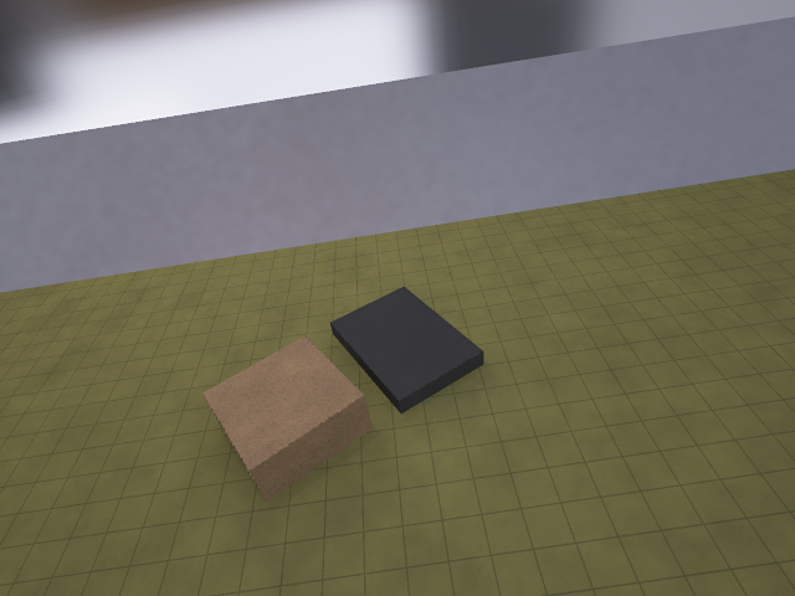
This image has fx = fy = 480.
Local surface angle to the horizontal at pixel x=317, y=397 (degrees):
0
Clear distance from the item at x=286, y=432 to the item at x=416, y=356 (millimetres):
39
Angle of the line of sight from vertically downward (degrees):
53
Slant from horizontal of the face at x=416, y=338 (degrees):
0
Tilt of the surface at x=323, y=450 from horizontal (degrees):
90
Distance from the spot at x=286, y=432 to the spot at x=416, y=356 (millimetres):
200
